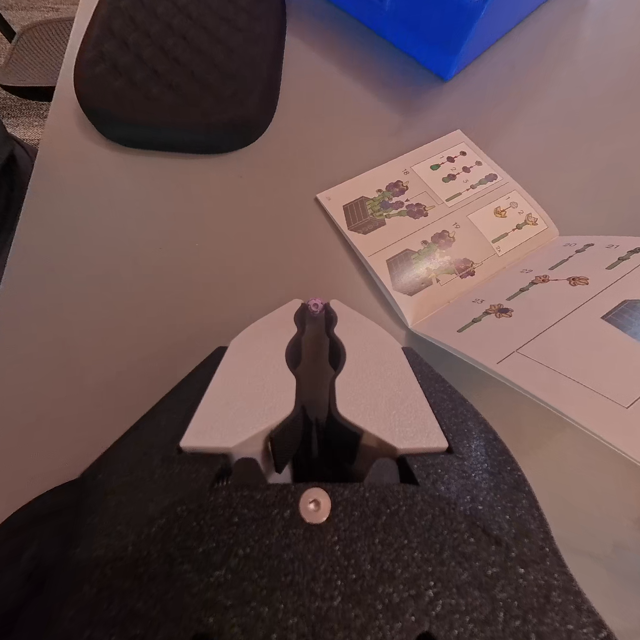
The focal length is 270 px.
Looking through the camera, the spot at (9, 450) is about 12 centimeters away.
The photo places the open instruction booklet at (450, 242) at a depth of 16 centimeters.
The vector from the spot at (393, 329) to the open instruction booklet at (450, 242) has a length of 7 centimeters.
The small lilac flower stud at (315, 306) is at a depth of 15 centimeters.
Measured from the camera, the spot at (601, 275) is 13 centimeters away.
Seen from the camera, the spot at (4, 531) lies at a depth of 11 centimeters.
